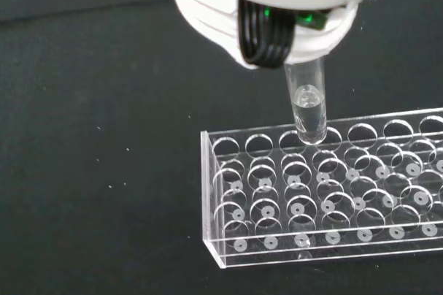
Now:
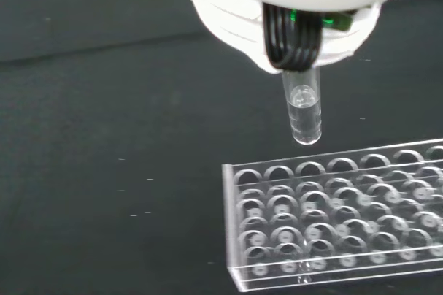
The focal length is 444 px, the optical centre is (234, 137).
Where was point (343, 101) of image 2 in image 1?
[334, 71]
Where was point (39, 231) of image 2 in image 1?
[6, 201]
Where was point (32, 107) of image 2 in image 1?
[5, 71]
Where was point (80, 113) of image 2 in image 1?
[55, 78]
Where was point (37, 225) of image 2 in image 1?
[5, 194]
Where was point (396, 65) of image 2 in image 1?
[393, 33]
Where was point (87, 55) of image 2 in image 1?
[66, 17]
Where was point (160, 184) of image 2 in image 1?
[137, 154]
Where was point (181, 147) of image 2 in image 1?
[160, 115]
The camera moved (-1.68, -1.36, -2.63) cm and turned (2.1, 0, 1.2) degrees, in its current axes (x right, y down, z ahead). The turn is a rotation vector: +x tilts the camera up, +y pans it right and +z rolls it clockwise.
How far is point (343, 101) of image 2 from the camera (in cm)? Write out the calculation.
Match in image 1: (334, 71)
Lens distortion: small
With the camera's turn undone = (334, 71) rotated by (-2.1, 0, -1.2) degrees = (332, 85)
Shift in y = 85 - 101 = -16 px
Pixels from centre = 85 - 137 = -52 px
Depth = (focal length * move down - pixels from centre * move ahead) / shift = (444 * (-1.36) - (-52) * (-2.63)) / (-16) = (-603.84 - 136.76) / (-16) = -740.6 / (-16) = 46.3 cm
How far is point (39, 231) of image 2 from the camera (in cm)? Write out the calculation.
Match in image 1: (6, 201)
Lens distortion: small
With the camera's turn undone = (6, 201) rotated by (-2.1, 0, -1.2) degrees = (6, 223)
Shift in x = 6 - 39 = -33 px
Pixels from centre = 6 - 234 = -228 px
Depth = (focal length * move right - pixels from centre * move ahead) / shift = (444 * (-1.68) - (-228) * (-2.63)) / (-33) = (-745.92 - 599.64) / (-33) = -1345.56 / (-33) = 40.8 cm
